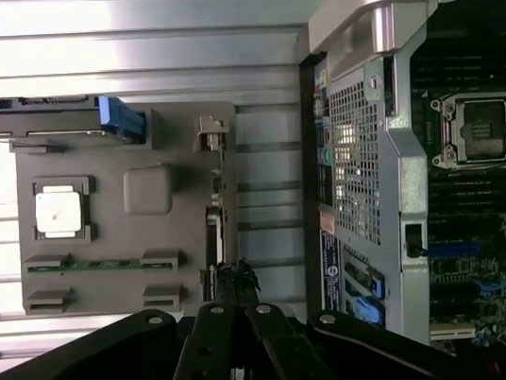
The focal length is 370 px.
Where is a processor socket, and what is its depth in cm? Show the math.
Position in the image: (478, 121)
Endpoints: (474, 94), (474, 168)
Size in pixels = 168 - 94 = 74 px
True size ≈ 7.3 cm
Depth = focal length · true size / size in pixels = 370 · 7.3 / 74 = 36.5 cm
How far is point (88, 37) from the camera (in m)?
0.371
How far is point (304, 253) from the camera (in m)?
0.372
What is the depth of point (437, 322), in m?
0.371
